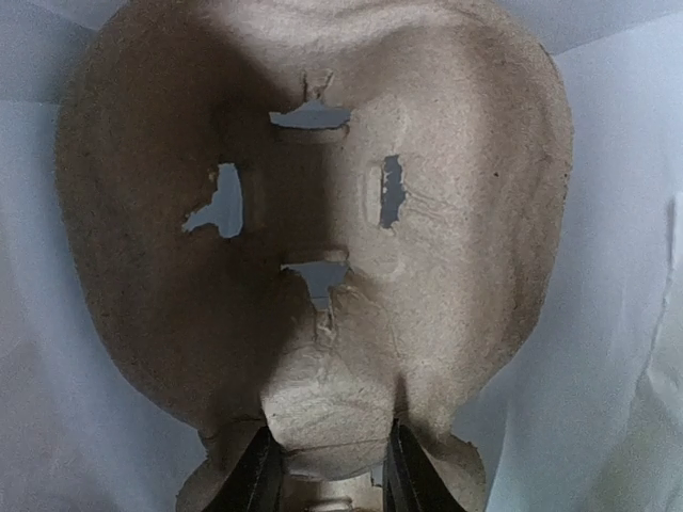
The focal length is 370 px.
(1) How far does the surface at [417, 265] lie from the point of view of this shot?
Solution: Roughly 0.099 m.
(2) Which is closer to the camera if you compare the surface at [300, 196] and the surface at [276, 426]?
Solution: The surface at [276, 426], it seems.
(3) Camera-to-surface at [362, 282] range?
Solution: The surface at [362, 282] sits about 0.113 m away.
(4) Let me know the depth of the surface at [287, 17].
Solution: Maybe 0.057 m.
(5) How far from the surface at [422, 243] is the surface at [417, 265]?
Solution: Roughly 0.007 m in a straight line.
